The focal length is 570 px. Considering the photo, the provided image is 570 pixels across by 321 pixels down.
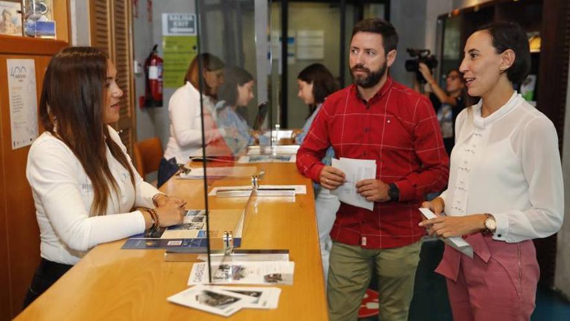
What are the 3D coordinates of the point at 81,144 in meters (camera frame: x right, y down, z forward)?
(-0.69, -0.05, 1.93)

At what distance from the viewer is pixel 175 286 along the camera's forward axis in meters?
1.55

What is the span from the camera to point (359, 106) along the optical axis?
8.05 feet

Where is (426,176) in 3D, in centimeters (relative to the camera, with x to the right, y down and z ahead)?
(59, 7, 238)

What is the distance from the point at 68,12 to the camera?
3039 mm

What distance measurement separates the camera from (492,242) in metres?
1.79

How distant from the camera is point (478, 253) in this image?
5.84 ft

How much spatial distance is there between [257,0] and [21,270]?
178 cm

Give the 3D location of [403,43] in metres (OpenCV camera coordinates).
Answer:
(1.51, -1.49, 7.30)

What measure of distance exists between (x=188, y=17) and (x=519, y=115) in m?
4.79

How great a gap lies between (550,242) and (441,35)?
3.50m

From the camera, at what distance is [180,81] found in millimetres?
6176

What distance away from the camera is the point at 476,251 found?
178 centimetres

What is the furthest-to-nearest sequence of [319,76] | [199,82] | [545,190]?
[319,76] > [545,190] > [199,82]

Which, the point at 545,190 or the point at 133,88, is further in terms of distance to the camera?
the point at 133,88

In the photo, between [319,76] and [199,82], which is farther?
[319,76]

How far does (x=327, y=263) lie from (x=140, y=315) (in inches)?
91.6

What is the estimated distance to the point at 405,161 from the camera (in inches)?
95.2

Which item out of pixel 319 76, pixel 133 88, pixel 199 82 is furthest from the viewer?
pixel 133 88

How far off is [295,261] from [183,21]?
4760mm

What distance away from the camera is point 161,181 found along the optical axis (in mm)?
3564

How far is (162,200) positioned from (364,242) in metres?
0.86

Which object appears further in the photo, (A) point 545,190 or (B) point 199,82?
(A) point 545,190
